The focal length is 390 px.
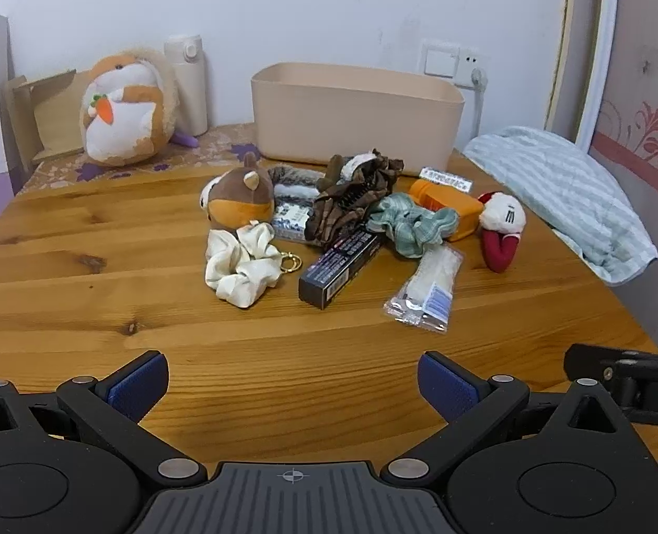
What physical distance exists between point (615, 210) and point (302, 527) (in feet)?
2.060

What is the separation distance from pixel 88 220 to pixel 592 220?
698 millimetres

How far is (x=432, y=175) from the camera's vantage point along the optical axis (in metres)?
0.450

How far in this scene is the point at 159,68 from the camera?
18.66 inches

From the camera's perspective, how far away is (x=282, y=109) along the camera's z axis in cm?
47.8

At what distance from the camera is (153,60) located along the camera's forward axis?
1.546 ft

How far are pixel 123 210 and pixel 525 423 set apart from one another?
0.458m

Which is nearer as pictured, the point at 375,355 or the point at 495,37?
the point at 375,355

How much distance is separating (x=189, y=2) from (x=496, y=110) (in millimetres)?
683

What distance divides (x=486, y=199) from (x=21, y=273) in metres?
0.520

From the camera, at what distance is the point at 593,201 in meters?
0.500

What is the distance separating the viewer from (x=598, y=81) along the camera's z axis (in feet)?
2.151

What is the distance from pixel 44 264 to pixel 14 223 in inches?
5.44

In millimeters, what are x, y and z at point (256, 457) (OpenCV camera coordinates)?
(-41, 113, 208)

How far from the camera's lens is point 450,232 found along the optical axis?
343mm

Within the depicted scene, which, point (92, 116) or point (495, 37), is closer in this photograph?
point (92, 116)

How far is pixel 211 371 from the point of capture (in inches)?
10.01

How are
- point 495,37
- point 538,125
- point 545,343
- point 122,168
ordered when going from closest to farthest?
point 545,343 < point 122,168 < point 495,37 < point 538,125

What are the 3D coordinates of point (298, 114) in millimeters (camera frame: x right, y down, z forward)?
(-38, -198, 479)

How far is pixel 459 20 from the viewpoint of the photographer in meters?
0.646

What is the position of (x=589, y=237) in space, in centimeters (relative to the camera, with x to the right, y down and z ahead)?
(40.2, -4.3, 50.3)

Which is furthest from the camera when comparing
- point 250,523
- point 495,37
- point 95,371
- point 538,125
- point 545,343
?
point 538,125

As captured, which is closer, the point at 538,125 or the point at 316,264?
the point at 316,264
